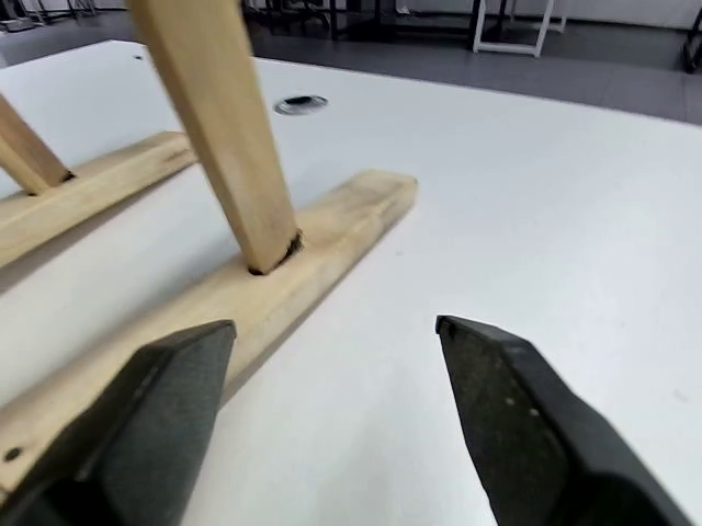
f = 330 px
front-most of the spot at (375, 453), the spot at (431, 242): spot at (375, 453)
front-most of the spot at (410, 253), the spot at (619, 345): spot at (619, 345)
front-most of the spot at (146, 258), the spot at (172, 162): spot at (146, 258)
